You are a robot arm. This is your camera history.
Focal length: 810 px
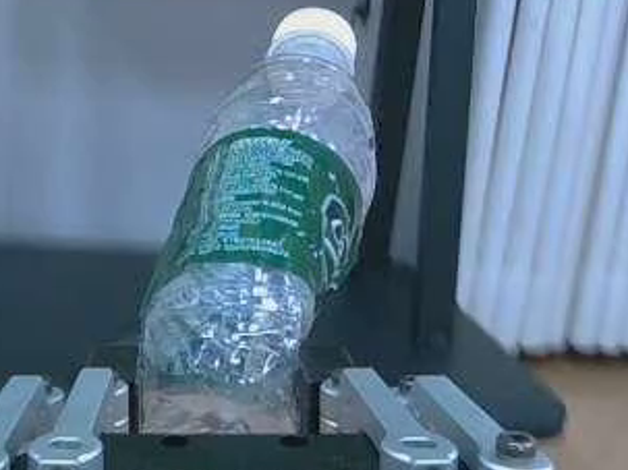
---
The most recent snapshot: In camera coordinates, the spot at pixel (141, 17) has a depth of 1018mm.
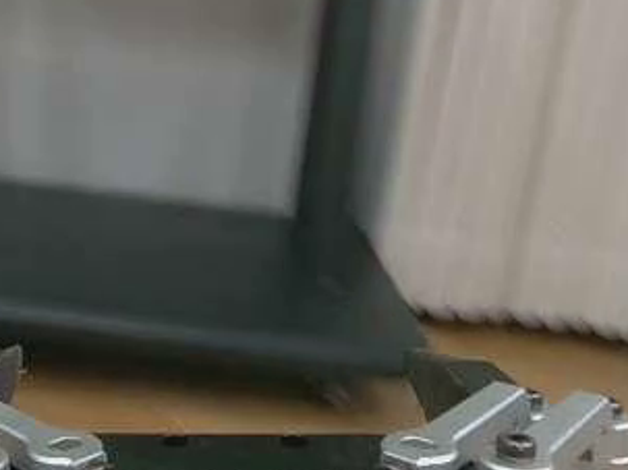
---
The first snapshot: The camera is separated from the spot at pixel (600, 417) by 995mm.
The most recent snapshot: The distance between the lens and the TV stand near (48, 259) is 823mm.
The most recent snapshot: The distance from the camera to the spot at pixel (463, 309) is 1035mm.
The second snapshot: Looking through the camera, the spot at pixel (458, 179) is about 993mm away.
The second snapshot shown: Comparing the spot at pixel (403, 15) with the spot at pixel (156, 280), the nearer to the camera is the spot at pixel (156, 280).
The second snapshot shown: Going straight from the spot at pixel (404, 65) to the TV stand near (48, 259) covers 477mm.
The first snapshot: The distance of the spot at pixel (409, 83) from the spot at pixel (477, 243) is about 211mm.
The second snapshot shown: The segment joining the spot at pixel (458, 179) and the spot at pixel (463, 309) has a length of 161mm.
